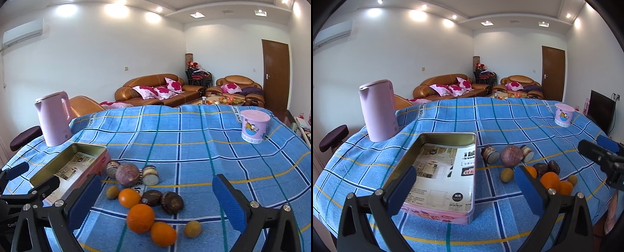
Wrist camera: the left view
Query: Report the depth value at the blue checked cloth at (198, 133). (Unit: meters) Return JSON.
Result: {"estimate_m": 0.423}
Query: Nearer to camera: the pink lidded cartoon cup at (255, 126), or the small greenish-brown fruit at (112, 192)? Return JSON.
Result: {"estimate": "small greenish-brown fruit"}
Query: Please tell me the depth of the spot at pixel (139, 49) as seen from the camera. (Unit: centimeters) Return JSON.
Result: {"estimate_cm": 283.7}
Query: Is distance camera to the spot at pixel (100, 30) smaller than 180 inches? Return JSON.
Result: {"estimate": true}
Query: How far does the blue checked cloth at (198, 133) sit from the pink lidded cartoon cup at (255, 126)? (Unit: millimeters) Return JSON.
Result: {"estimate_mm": 188}
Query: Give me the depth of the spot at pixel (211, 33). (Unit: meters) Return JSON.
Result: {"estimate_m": 3.290}
